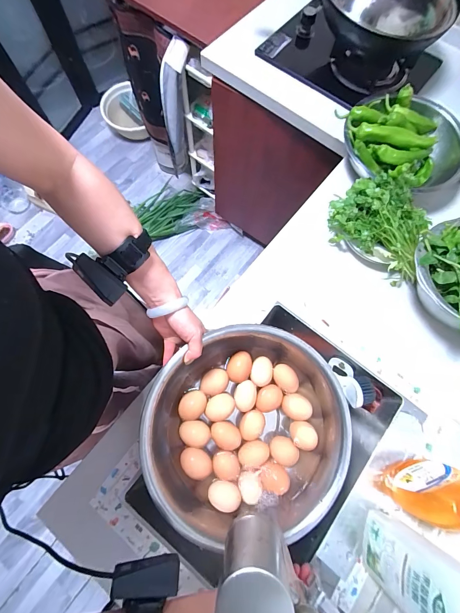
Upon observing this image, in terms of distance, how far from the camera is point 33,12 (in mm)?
1138

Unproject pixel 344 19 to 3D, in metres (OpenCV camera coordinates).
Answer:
(0.250, -0.628, 0.621)

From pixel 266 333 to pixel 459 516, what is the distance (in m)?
0.359

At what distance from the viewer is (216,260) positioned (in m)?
1.428

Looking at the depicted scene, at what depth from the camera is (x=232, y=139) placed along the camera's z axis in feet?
3.205

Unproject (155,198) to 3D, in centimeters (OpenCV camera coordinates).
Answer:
(-39.9, -57.7, 152.0)

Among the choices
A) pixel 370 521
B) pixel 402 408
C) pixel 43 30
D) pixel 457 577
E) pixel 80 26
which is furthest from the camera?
pixel 80 26

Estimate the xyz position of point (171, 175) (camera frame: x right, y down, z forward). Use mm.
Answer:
(-312, -696, 1514)

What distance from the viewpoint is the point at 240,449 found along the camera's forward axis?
0.499 meters

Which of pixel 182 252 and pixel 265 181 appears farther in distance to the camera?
pixel 182 252

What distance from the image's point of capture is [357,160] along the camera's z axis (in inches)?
24.59

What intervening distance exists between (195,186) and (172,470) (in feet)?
4.321

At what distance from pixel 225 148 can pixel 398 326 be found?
0.845 meters

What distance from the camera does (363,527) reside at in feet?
1.588

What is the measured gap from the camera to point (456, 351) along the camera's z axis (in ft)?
1.906

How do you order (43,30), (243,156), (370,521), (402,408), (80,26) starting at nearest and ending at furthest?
(370,521), (402,408), (243,156), (43,30), (80,26)

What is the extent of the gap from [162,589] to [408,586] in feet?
1.033

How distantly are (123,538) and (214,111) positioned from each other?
111.6 centimetres

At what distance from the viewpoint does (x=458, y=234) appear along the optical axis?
1.676ft

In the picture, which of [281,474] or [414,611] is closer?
[414,611]

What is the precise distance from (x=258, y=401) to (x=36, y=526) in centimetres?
114.4

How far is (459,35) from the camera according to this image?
77.9 centimetres

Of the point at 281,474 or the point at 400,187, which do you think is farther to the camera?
the point at 400,187
